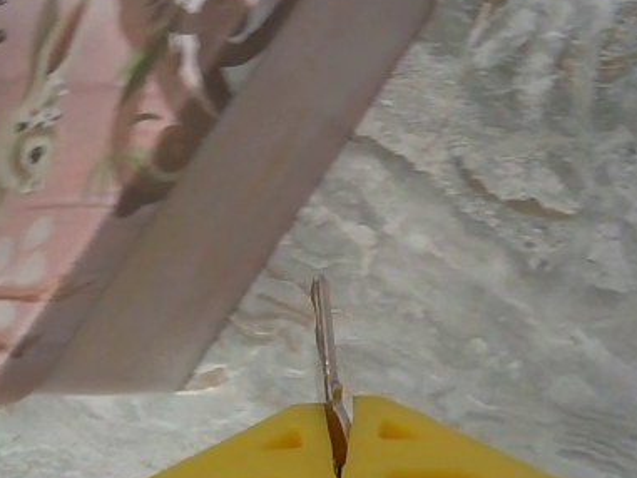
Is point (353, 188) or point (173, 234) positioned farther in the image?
point (353, 188)

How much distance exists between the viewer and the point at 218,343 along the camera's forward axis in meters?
0.224

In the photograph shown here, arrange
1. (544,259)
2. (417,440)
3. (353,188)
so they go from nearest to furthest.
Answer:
1. (417,440)
2. (544,259)
3. (353,188)

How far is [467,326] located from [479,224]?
1.24 inches

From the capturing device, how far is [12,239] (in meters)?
0.153

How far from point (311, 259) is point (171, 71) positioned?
0.295ft

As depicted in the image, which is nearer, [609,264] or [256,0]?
[256,0]

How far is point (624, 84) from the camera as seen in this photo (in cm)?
19.6

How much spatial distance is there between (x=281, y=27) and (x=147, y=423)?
14.2cm

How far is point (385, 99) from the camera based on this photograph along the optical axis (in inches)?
8.76

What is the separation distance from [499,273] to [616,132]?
5.5 cm

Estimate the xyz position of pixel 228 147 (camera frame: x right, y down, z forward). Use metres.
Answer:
(-0.023, -0.024, 0.168)

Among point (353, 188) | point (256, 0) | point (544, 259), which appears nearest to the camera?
point (256, 0)

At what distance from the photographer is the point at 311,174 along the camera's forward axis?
216mm

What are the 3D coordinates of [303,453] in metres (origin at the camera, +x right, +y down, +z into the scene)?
(-0.002, 0.024, 0.077)

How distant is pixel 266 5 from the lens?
149 mm

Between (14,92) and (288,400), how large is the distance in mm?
121

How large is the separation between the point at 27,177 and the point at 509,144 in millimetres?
139

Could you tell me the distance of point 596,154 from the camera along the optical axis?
7.65 inches

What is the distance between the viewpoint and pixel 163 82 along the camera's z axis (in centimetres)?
14.9

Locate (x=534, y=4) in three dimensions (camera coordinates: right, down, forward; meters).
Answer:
(0.072, -0.079, 0.211)

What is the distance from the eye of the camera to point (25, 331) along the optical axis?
0.147m
